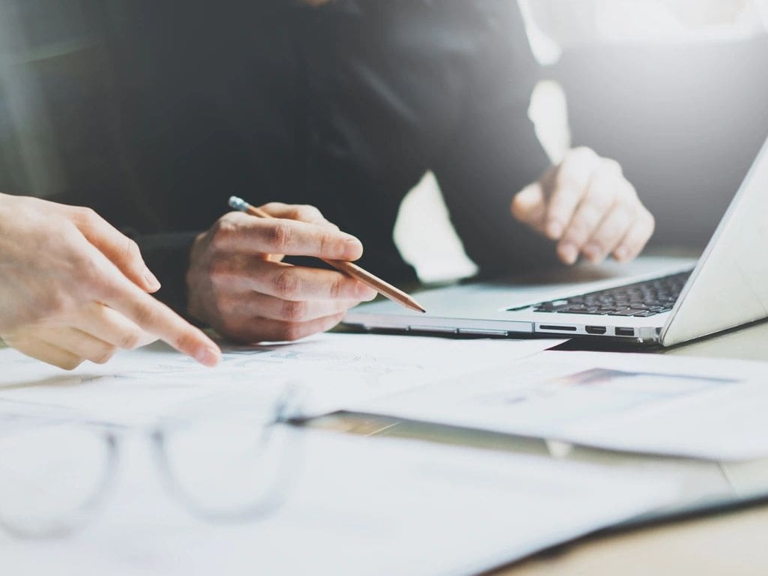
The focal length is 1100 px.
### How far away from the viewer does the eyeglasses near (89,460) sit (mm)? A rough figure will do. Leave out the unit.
493

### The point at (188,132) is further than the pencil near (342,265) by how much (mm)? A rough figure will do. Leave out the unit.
299

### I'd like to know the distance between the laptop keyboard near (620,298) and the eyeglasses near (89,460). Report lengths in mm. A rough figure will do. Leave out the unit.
447

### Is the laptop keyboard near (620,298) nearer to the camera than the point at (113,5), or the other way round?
laptop keyboard near (620,298)

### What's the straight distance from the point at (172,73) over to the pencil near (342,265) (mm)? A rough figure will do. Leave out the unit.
370

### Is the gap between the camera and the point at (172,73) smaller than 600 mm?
No.

